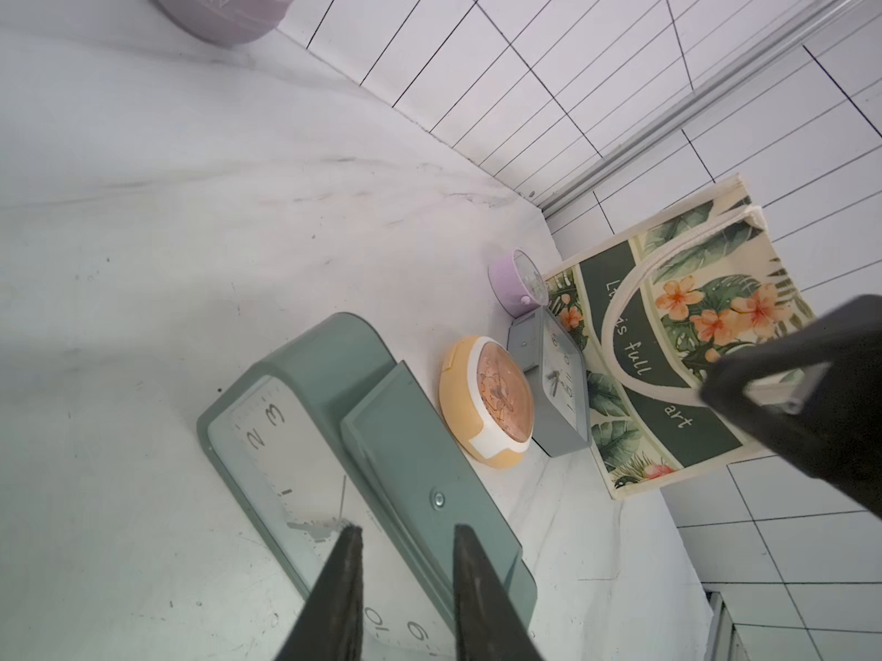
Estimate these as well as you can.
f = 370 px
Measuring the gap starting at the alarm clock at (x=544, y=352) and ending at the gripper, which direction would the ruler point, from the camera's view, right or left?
left
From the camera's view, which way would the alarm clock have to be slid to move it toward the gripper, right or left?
left
